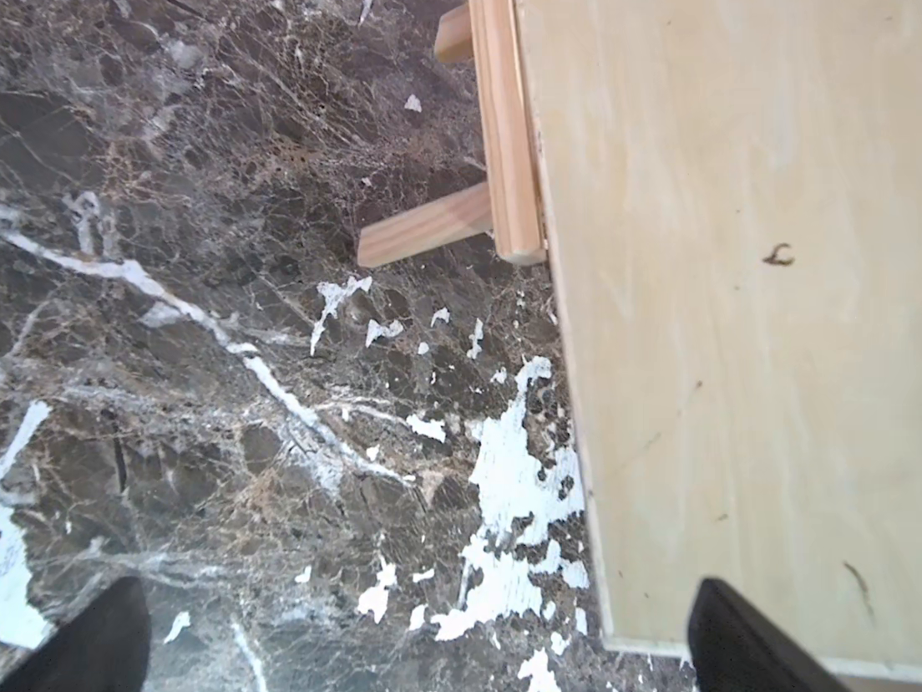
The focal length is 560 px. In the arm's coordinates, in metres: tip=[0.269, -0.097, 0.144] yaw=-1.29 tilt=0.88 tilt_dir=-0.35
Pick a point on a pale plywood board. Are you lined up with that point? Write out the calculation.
Pale plywood board: at (872, 33)
Where the gripper would land if lowered straight down: (197, 504)
Gap right in the image ≈ 0.108 m
Gap up in the image ≈ 0.118 m
Image right, in the arm's axes = (cos(yaw), sin(yaw)) = (cos(-1.29), sin(-1.29)) = (0.277, -0.961)
Image up, in the arm's axes = (-sin(yaw), cos(yaw)) = (0.961, 0.277)
Move = gap right · image right + gap up · image up = 0.108 · (0.277, -0.961) + 0.118 · (0.961, 0.277) = (0.143, -0.071) m
New position = tip + move = (0.269, -0.097) + (0.143, -0.071) = (0.412, -0.168) m
Length of the move = √(0.143² + (-0.071)²) = 0.160 m
Lined up (within 0.02 m)? 0.160 ≥ 0.02, so no
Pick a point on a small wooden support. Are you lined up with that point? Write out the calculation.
Small wooden support: at (427, 236)
Where the gripper would land if lowered straight down: (197, 504)
Gap right in the image ≈ 0.075 m
Gap up in the image ≈ 0.097 m
Image right, in the arm's axes = (cos(yaw), sin(yaw)) = (cos(-1.29), sin(-1.29)) = (0.277, -0.961)
Image up, in the arm's axes = (-sin(yaw), cos(yaw)) = (0.961, 0.277)
Move = gap right · image right + gap up · image up = 0.075 · (0.277, -0.961) + 0.097 · (0.961, 0.277) = (0.114, -0.045) m
New position = tip + move = (0.269, -0.097) + (0.114, -0.045) = (0.383, -0.142) m
Length of the move = √(0.114² + (-0.045)²) = 0.123 m
Lined up (within 0.02 m)? 0.123 ≥ 0.02, so no
